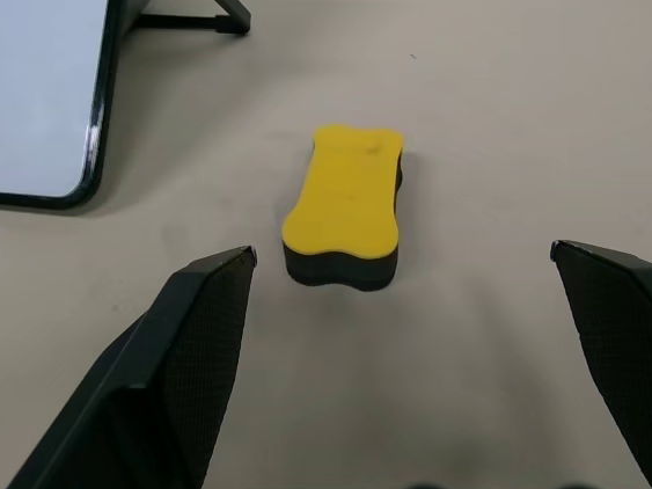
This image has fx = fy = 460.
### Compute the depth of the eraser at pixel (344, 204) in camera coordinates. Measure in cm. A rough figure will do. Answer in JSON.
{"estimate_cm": 15}

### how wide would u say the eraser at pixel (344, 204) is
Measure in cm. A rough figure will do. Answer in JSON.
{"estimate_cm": 3}

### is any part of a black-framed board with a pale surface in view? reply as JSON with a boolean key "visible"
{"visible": true}

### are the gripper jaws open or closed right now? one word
Open

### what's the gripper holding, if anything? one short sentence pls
The gripper isn't holding anything.

